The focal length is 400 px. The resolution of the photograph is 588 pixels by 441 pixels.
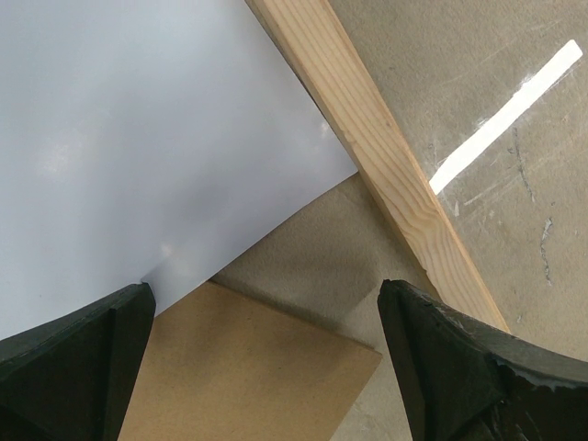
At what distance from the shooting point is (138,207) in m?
0.143

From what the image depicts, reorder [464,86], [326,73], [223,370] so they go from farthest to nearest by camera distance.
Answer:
[223,370], [464,86], [326,73]

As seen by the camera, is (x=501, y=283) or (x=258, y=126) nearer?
(x=258, y=126)

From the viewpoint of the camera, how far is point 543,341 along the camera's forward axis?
0.175 meters

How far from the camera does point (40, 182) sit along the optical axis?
13.9 cm

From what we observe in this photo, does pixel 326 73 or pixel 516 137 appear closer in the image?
pixel 326 73

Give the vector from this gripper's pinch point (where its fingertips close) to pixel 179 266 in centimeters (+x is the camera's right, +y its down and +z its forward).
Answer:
(-3.4, -0.9, 0.3)

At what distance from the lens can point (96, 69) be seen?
0.427 ft

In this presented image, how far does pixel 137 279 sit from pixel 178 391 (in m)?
0.053

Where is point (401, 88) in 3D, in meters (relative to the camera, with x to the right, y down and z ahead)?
(0.038, -0.047, 0.141)

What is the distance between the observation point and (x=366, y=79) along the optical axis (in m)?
0.126

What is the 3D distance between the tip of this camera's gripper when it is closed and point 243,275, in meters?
0.014

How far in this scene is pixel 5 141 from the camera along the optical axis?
134mm

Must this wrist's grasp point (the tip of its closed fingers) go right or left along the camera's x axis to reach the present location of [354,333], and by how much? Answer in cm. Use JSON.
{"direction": "right", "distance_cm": 3.5}

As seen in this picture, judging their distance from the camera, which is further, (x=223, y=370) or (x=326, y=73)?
(x=223, y=370)

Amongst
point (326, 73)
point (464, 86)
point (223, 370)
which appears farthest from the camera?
point (223, 370)

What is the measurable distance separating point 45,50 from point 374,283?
0.473ft

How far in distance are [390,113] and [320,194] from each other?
0.039 metres

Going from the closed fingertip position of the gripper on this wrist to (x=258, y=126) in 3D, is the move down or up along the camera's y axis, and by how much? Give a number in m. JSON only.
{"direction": "up", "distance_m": 0.060}

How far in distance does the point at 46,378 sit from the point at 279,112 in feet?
0.337

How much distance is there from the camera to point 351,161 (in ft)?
0.475

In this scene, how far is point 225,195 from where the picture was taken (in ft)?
0.474

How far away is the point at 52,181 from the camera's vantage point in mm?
139

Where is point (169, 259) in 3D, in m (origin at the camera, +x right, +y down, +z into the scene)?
(-0.047, 0.015, 0.149)

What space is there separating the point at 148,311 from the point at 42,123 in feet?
0.246

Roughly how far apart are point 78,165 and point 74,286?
0.047m

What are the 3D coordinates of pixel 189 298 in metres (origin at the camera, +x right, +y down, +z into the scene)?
(-0.041, 0.031, 0.154)
